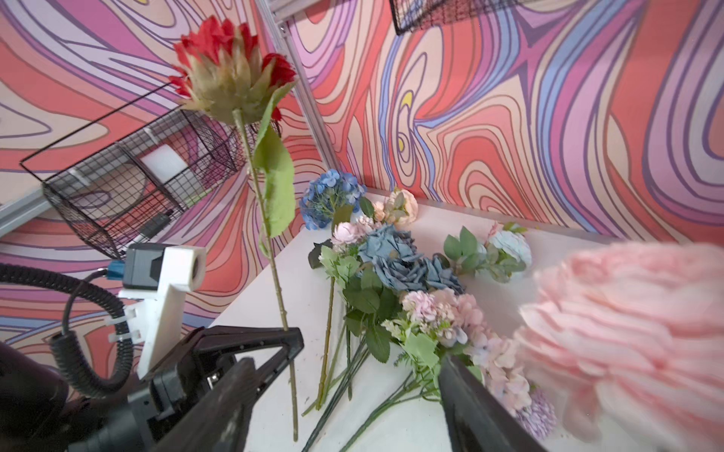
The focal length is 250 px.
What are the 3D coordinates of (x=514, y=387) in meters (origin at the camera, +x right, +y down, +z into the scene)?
(0.172, 0.156, 0.260)

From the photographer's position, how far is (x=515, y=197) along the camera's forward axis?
0.521m

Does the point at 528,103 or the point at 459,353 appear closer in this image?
the point at 459,353

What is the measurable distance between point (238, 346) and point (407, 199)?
0.474 metres

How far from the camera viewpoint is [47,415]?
15.7 cm

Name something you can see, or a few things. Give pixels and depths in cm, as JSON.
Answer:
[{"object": "pink bloom", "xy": [627, 333], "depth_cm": 7.7}, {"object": "red flower", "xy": [230, 66], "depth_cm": 16.3}]

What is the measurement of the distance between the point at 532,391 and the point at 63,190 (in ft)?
2.390

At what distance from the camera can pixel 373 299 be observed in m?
0.384

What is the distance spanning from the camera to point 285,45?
0.631m

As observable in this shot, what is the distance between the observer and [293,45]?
65.4 centimetres

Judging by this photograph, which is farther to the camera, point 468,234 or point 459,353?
point 468,234

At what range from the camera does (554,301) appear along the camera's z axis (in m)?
0.102

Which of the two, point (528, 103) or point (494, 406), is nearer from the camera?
point (494, 406)

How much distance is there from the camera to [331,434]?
0.368 meters

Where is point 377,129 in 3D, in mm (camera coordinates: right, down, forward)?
(77, -233, 653)

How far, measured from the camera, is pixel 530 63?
1.259ft

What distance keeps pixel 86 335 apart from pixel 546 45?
3.063 feet

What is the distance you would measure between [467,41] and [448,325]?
42.1 cm
